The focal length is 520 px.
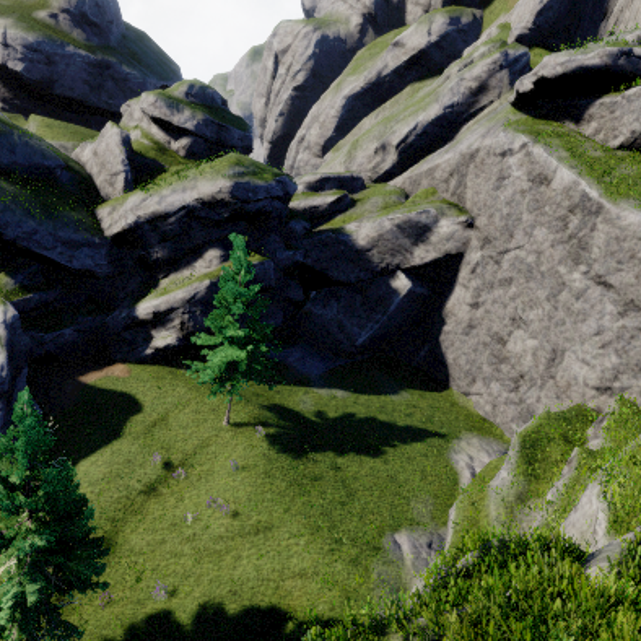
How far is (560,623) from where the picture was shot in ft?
31.2

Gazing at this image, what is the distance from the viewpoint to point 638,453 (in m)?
17.8

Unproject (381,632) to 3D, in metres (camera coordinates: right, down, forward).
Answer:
(1.32, 6.42, 11.27)

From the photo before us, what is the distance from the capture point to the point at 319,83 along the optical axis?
66.2 m

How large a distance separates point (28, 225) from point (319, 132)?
3975 centimetres

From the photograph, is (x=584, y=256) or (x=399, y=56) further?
(x=399, y=56)

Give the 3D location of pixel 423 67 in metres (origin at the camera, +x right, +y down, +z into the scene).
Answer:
(12.58, -30.60, 60.02)

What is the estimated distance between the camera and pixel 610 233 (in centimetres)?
2474

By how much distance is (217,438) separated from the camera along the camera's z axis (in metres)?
28.9

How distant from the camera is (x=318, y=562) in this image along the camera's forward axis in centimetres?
2241

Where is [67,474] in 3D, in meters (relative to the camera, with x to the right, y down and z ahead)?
(-7.34, 4.43, 16.10)

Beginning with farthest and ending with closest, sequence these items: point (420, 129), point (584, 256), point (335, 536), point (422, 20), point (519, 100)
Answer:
point (422, 20) > point (420, 129) > point (519, 100) > point (584, 256) > point (335, 536)

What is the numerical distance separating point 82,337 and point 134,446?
10.0m

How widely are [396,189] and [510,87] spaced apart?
15.7 metres

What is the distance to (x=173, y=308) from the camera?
32375 mm

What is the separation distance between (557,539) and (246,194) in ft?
77.0

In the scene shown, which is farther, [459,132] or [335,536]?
[459,132]

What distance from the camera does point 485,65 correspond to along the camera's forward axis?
43255mm

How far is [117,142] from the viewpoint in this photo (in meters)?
34.8

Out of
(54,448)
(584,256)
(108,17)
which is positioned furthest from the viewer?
(108,17)

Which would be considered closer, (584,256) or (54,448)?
(584,256)

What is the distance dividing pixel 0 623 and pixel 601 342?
84.7 ft

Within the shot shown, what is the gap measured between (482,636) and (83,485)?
22.5 meters
